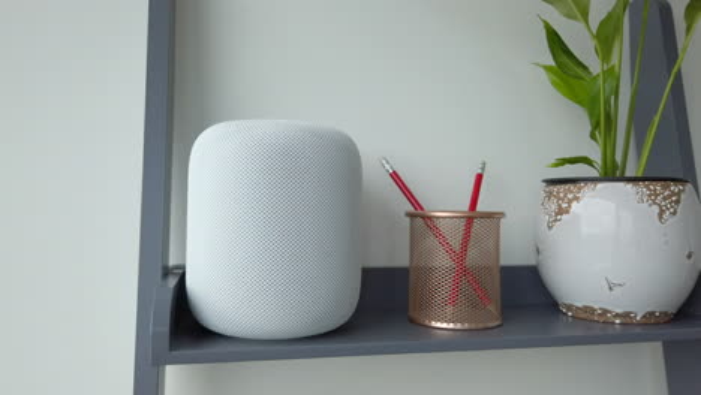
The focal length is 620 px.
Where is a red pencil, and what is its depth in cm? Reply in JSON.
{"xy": [438, 234], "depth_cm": 52.9}
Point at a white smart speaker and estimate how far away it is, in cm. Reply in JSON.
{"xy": [273, 229], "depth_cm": 44.4}
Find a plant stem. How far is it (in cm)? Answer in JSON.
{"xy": [616, 100], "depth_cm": 57.4}
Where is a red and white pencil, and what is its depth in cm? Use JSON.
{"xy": [466, 238], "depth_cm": 52.6}
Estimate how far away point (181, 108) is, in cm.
58.0
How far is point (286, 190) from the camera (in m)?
0.447
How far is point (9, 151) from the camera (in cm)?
55.0
